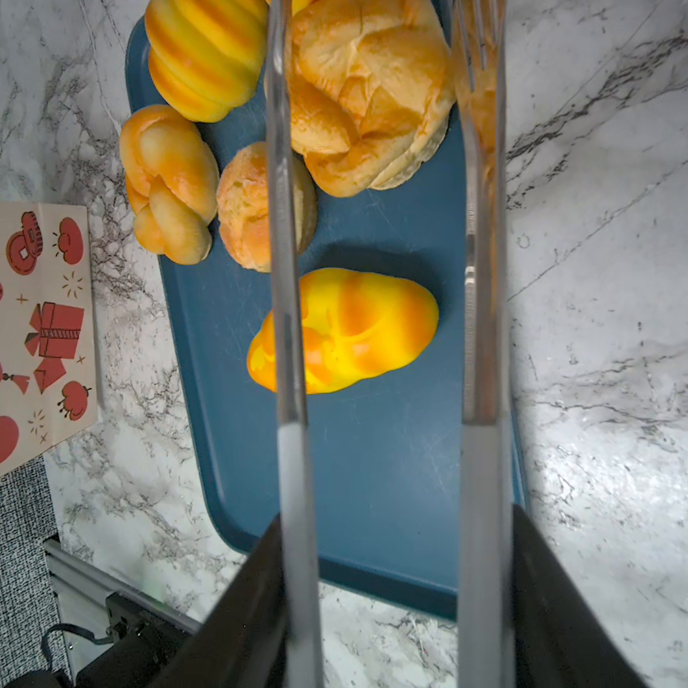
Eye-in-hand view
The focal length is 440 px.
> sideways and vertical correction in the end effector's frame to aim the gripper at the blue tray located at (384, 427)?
left: 0.9 centimeters, down: 9.0 centimeters
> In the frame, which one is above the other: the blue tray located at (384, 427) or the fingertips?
the blue tray located at (384, 427)
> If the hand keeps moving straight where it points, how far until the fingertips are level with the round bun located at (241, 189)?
16.9 centimeters
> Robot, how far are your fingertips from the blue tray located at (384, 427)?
15.7 centimeters
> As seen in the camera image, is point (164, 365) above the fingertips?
yes
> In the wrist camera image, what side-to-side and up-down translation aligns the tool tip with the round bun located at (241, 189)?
left: 8.5 centimeters, up: 2.8 centimeters
